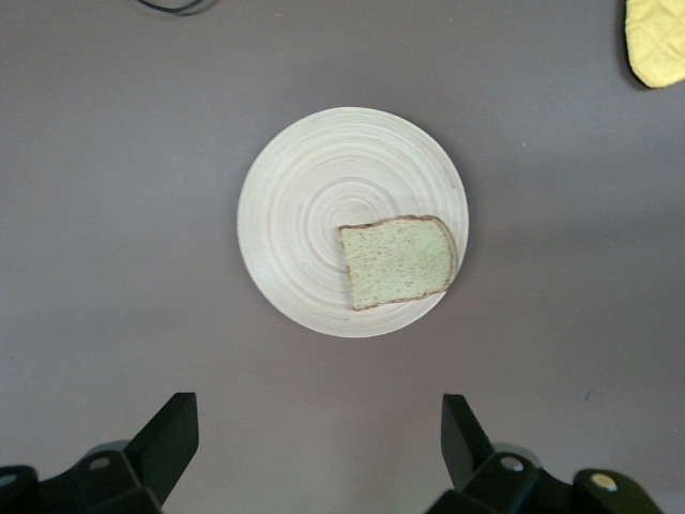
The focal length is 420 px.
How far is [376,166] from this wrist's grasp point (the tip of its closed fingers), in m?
0.423

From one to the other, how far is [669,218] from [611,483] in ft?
1.925

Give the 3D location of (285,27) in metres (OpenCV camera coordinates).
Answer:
(-0.078, -0.302, 0.532)

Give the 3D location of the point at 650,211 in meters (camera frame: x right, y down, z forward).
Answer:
(0.400, -0.066, 0.541)

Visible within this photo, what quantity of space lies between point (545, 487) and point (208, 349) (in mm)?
605

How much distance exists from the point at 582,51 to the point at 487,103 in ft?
0.412

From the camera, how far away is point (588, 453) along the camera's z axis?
62.5 cm

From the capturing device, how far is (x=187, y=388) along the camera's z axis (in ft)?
2.154

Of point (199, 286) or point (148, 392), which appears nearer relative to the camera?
point (199, 286)

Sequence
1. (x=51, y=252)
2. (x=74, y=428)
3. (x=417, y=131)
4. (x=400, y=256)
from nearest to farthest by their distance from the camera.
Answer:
(x=417, y=131), (x=400, y=256), (x=51, y=252), (x=74, y=428)

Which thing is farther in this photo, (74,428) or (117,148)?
(74,428)

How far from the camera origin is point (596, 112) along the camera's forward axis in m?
0.522

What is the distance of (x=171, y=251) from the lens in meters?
0.610

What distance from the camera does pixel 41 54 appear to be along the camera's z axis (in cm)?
56.2

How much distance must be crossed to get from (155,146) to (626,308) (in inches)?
27.38

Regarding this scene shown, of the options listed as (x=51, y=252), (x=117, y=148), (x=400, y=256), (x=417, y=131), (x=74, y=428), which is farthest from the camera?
(x=74, y=428)

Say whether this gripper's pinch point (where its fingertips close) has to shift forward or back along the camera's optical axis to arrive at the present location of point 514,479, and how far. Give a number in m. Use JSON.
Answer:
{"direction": "back", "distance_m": 0.066}

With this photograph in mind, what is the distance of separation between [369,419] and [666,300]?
453 millimetres

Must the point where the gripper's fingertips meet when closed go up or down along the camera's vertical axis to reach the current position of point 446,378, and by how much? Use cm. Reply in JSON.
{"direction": "down", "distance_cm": 11.2}

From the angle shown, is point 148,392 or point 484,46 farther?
point 148,392

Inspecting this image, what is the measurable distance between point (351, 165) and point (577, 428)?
20.21 inches

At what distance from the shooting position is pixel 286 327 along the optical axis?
62.4 centimetres

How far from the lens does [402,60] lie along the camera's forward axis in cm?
53.0

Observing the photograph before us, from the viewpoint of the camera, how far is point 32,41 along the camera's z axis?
559mm

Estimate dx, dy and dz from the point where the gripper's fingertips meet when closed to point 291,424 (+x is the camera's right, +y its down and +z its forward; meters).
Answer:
(-0.076, 0.196, 0.492)

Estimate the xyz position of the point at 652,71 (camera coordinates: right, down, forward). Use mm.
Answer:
(367, -228, 493)

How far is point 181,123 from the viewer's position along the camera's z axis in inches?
22.38
